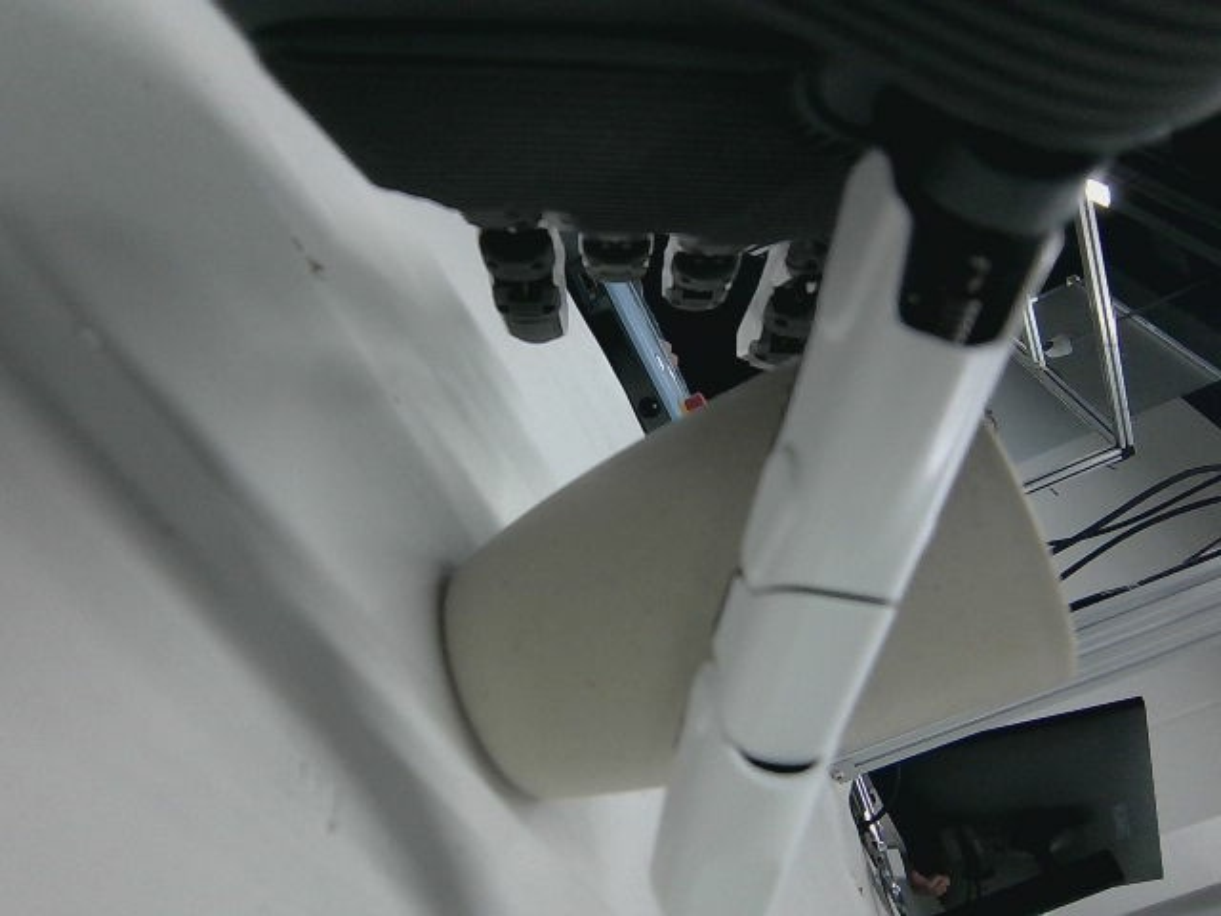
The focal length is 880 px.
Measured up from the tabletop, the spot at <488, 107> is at 6 centimetres.
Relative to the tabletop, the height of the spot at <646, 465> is 5 centimetres.
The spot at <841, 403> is 8 centimetres above the tabletop.
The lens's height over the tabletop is 8 centimetres.
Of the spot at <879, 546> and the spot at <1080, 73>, the spot at <1080, 73> is higher.
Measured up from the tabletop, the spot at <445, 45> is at 6 centimetres.
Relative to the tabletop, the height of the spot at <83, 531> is 0 centimetres.
